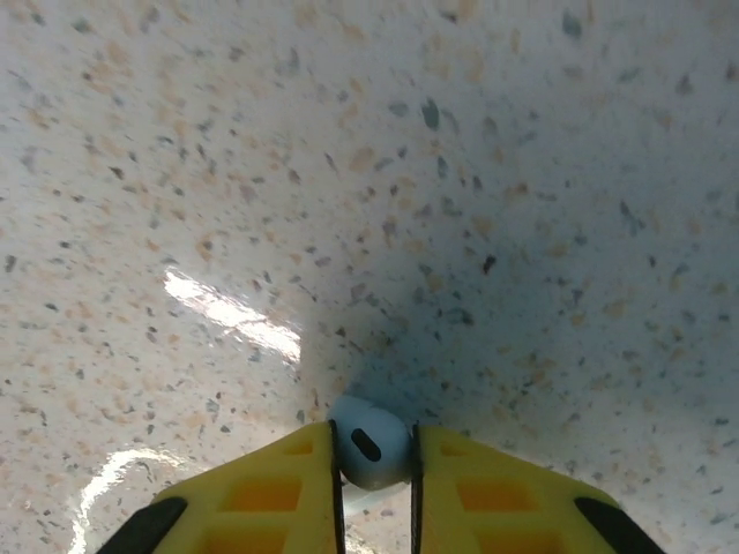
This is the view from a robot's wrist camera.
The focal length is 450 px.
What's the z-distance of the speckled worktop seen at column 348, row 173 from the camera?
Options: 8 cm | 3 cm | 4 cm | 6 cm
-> 8 cm
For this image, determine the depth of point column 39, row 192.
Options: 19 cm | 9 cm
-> 9 cm
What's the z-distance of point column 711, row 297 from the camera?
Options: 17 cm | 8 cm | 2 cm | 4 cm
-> 8 cm
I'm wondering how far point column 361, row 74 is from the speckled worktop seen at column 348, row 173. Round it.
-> 2 cm
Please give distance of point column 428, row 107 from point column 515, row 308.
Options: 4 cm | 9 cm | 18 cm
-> 4 cm
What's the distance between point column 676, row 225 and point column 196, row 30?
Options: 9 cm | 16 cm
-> 9 cm
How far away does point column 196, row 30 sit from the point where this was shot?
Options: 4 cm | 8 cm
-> 8 cm
